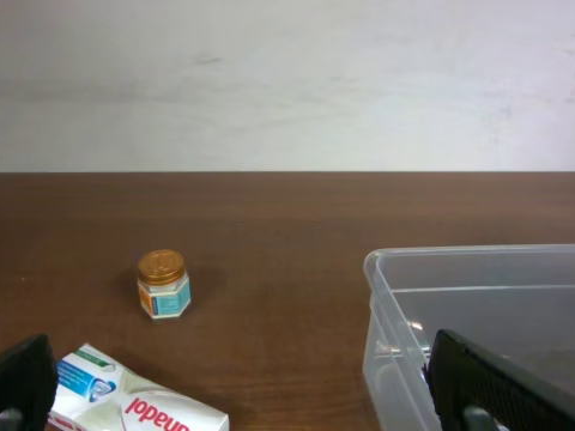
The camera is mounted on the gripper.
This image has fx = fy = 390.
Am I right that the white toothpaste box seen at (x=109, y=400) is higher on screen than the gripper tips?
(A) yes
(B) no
(B) no
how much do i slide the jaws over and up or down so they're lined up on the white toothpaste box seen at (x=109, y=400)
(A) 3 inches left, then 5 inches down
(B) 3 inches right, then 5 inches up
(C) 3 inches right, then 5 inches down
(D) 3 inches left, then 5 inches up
(A) 3 inches left, then 5 inches down
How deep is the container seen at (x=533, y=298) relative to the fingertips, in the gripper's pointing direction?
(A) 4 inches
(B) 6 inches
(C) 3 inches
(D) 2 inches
(B) 6 inches
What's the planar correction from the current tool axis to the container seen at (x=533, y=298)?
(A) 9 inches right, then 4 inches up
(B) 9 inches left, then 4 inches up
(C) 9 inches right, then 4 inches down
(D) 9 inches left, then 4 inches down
(C) 9 inches right, then 4 inches down
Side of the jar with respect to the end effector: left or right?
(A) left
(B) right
(A) left
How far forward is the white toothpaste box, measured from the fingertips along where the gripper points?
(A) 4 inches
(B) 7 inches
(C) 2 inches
(A) 4 inches
